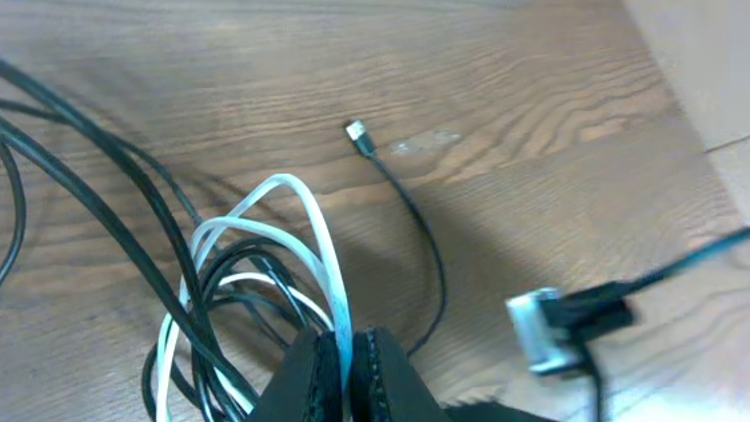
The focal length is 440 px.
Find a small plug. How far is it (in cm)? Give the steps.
Location: (356, 131)
Edge pixels: (351, 121), (371, 155)
Size in pixels = √((371 - 351)² + (155 - 121)²) = 39 px
Physical size ≈ 3.4 cm
Distance = focal length × physical size / size in pixels = 440 × 3.4 / 39 = 38.4 cm
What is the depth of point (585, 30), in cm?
62.1
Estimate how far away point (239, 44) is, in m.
0.366
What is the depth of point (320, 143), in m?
0.369
